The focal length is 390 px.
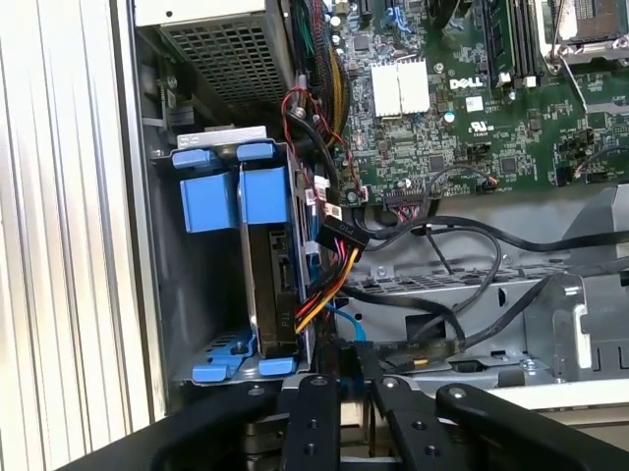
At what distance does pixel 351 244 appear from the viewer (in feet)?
0.61

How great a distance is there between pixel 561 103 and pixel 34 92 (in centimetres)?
46.3

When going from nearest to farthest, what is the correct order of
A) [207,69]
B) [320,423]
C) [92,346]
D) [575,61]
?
[320,423]
[207,69]
[575,61]
[92,346]

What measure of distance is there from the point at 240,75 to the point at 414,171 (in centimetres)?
15.8

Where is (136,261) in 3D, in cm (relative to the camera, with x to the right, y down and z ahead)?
(-8.3, 1.0, 18.2)

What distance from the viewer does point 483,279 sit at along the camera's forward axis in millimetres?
257

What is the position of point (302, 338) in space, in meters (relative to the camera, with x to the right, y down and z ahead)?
(-0.006, 0.048, 0.192)

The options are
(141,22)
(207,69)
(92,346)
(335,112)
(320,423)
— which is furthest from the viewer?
(92,346)

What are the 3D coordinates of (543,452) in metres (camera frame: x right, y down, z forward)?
(0.044, 0.041, 0.074)

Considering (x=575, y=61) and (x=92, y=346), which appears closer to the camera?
(x=575, y=61)

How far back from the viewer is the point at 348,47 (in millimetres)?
324

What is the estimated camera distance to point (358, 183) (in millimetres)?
317

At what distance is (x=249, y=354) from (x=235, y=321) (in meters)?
0.10

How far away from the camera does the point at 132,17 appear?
0.18 metres

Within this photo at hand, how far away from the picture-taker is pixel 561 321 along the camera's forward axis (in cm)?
19.3

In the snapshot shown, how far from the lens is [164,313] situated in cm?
19.4

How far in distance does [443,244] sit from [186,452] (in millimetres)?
289

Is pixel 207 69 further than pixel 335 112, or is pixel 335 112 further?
pixel 335 112

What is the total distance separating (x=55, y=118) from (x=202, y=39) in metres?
0.24

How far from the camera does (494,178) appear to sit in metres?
0.32

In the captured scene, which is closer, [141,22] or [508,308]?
[141,22]

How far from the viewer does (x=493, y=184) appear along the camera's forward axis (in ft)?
1.00

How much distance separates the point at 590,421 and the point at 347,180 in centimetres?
22.1
